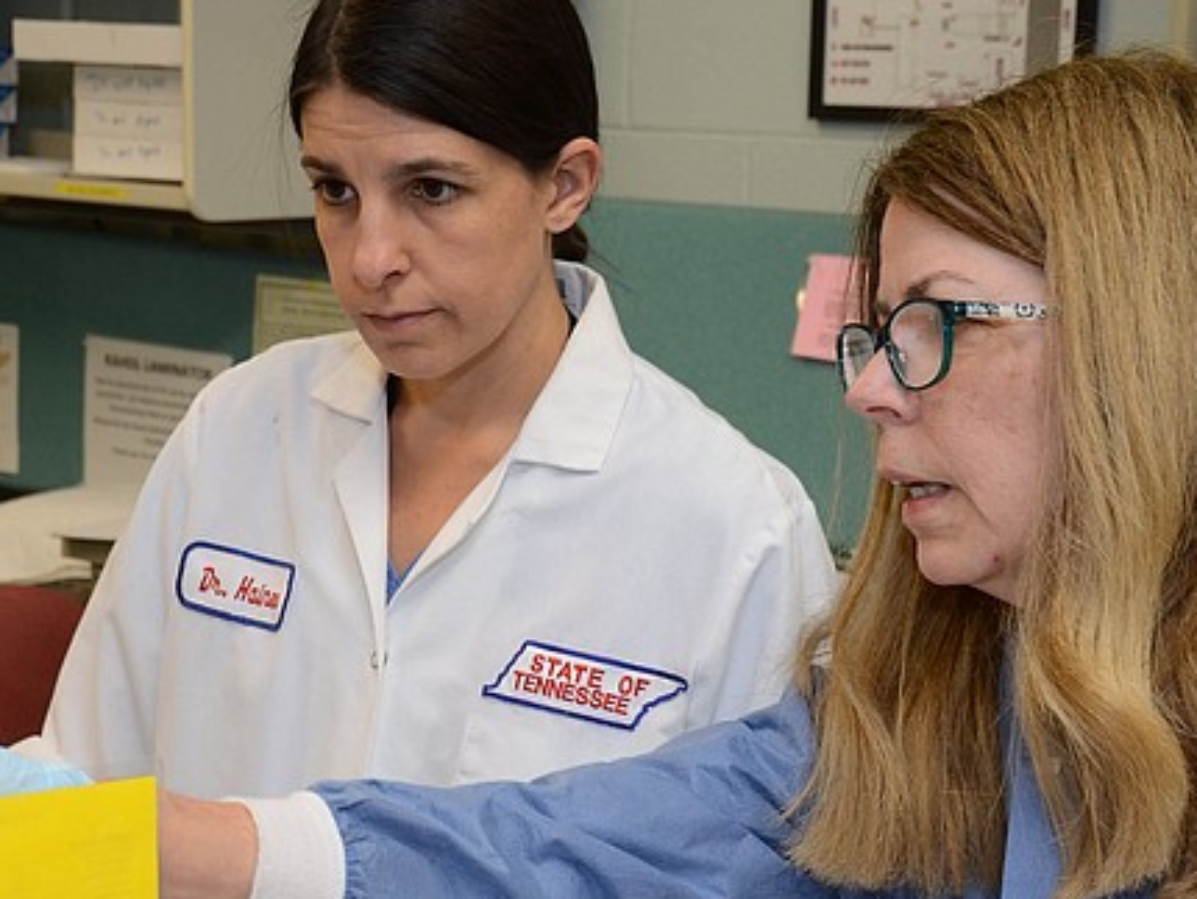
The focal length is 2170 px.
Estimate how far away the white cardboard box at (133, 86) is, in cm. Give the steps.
Opposite edges: (72, 83), (182, 87)
Physical span ≈ 13.3 cm
Span in the image = sqrt((182 - 72)^2 + (87 - 83)^2) = 110 px
Depth = focal length * physical span / span in the image = 2170 * 13.3 / 110 = 262.4 cm
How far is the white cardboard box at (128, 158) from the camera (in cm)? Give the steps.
Opposite edges: (71, 156), (185, 163)
Physical span ≈ 14.0 cm
Span in the image = sqrt((185 - 71)^2 + (163 - 156)^2) = 114 px
Depth = focal length * physical span / span in the image = 2170 * 14.0 / 114 = 266.5 cm
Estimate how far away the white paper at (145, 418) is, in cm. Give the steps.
Opposite edges: (83, 364), (232, 364)
Physical span ≈ 21.7 cm
Span in the image = 232 - 83 = 149 px
Depth = focal length * physical span / span in the image = 2170 * 21.7 / 149 = 316.0 cm
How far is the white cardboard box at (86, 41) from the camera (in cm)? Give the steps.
Opposite edges: (10, 40), (184, 47)
Physical span ≈ 21.0 cm
Span in the image = sqrt((184 - 10)^2 + (47 - 40)^2) = 174 px
Depth = focal length * physical span / span in the image = 2170 * 21.0 / 174 = 261.9 cm
